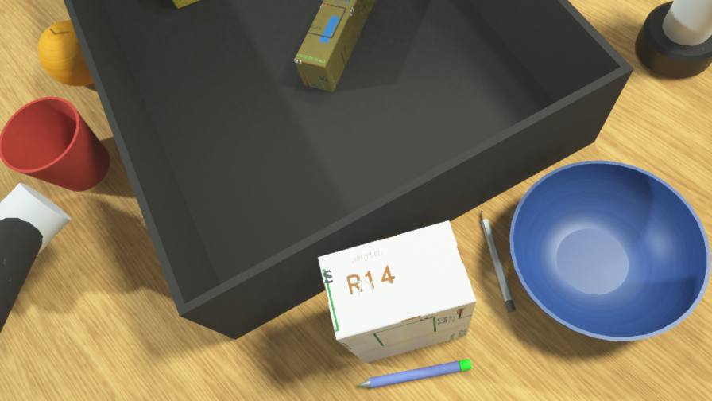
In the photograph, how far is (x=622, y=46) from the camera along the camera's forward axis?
1.873 feet

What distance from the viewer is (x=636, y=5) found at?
58.8cm

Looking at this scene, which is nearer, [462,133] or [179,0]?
[462,133]

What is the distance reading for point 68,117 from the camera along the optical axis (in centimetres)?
58.1

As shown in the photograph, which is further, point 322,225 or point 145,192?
point 322,225

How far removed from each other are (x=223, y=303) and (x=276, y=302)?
67mm

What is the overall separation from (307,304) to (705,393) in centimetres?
34.3

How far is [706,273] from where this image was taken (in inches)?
16.66

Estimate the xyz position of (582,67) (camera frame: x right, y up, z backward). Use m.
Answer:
(0.201, 0.118, -0.476)

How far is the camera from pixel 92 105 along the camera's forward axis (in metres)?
0.646

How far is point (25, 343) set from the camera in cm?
54.1

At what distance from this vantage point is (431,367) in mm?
467

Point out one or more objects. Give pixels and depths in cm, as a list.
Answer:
- bowl (609, 251): 48.7 cm
- pen (417, 374): 46.6 cm
- pencil (497, 264): 49.5 cm
- box (399, 293): 35.7 cm

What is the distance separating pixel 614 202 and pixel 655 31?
0.602 feet

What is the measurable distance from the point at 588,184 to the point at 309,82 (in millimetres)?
307

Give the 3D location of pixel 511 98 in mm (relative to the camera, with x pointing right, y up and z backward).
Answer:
(163, 107, -563)

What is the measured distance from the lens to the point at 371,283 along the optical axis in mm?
363

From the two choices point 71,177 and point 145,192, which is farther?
point 71,177
